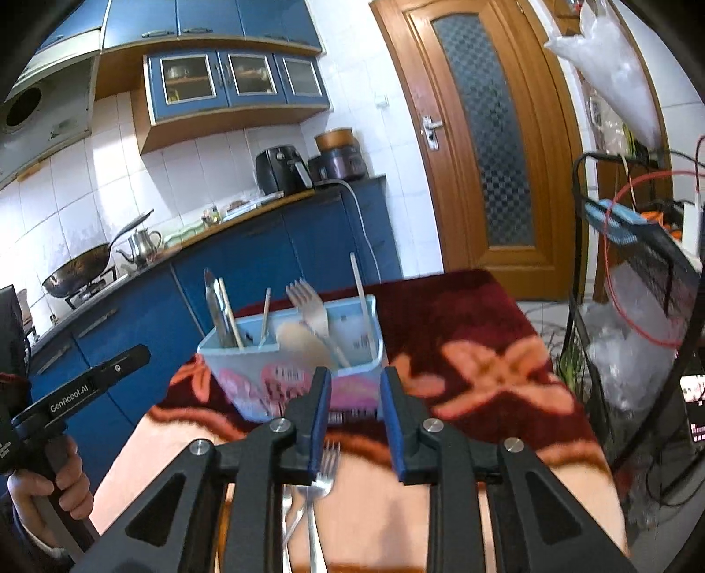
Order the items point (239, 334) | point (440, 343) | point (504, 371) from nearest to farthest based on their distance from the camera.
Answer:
1. point (504, 371)
2. point (239, 334)
3. point (440, 343)

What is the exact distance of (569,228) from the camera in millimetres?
977

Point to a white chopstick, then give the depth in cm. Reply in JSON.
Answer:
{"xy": [363, 300], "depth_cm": 25.5}

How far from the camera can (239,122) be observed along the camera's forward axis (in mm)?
1093

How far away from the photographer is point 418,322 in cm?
38.4

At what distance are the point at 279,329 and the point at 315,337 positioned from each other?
27 mm

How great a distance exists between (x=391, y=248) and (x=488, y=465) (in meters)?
1.614

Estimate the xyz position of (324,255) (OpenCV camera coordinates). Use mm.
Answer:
(-127, -221, 1175)

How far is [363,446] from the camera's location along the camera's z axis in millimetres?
225

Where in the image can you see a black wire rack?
(638,308)

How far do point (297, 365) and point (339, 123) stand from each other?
5.517 feet

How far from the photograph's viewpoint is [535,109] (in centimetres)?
77.6

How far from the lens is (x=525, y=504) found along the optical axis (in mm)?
42

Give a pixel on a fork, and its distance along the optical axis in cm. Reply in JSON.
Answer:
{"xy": [308, 303], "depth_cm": 26.6}

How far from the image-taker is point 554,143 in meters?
0.818

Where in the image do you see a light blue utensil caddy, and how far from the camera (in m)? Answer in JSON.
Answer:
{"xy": [264, 378], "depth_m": 0.243}

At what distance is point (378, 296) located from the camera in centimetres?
49.3

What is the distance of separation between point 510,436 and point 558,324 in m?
1.260

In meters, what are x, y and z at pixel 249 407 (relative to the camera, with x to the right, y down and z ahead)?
(-0.118, 0.116, 0.277)

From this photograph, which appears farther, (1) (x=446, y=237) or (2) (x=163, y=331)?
(1) (x=446, y=237)

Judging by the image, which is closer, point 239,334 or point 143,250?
point 239,334

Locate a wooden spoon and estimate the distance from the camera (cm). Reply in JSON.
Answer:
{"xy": [304, 339], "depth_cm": 19.4}
